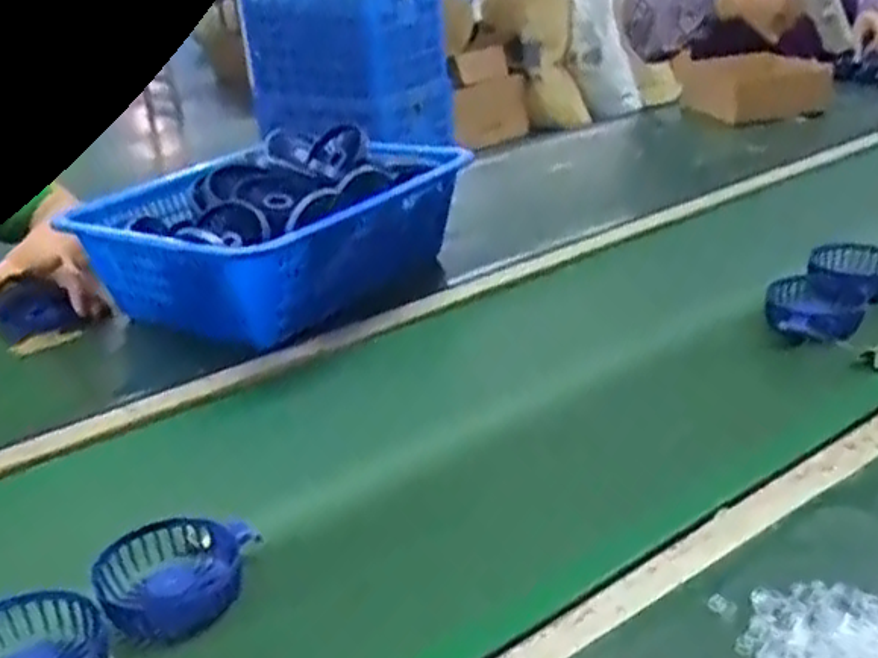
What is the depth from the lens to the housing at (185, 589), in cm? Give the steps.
Edge pixels: (90, 578), (242, 578)
Actual size across the view ≈ 9.6 cm
Apparent size = 242 - 90 = 152 px
Focal length ≈ 950 px
Distance from the camera = focal length × actual size / apparent size = 950 × 9.6 / 152 = 60.0 cm
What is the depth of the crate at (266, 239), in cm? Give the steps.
Edge pixels: (112, 298), (473, 160)
Actual size across the view ≈ 39.9 cm
Apparent size = √((473 - 112)² + (298 - 160)²) = 386 px
Distance from the camera = focal length × actual size / apparent size = 950 × 39.9 / 386 = 98.2 cm
